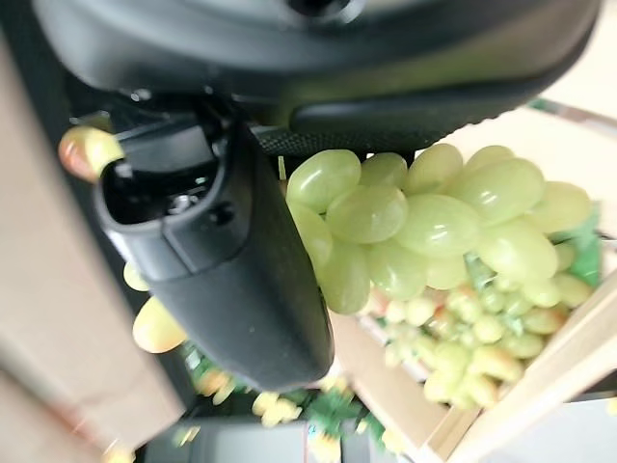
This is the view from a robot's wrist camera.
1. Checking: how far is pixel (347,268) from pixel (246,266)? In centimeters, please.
4.0 centimeters
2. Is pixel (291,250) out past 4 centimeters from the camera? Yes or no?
yes
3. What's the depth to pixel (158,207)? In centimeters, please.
5.9 centimeters
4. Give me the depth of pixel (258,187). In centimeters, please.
6.1 centimeters
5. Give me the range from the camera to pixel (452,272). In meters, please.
0.109 meters
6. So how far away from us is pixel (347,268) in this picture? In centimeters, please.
9.2 centimeters
